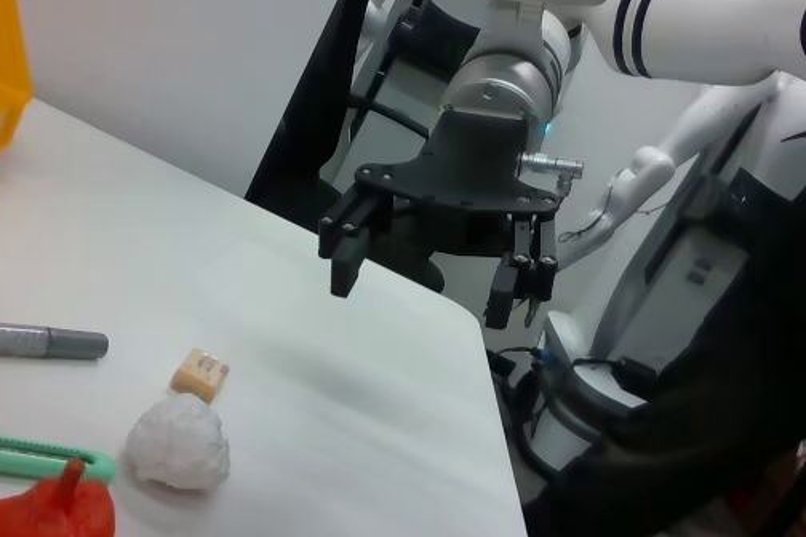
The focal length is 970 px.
In a selfie-style mirrored version of this photo, is the white paper ball on the right side? yes
Does dragging the white paper ball rightward take it away from the middle of the image? no
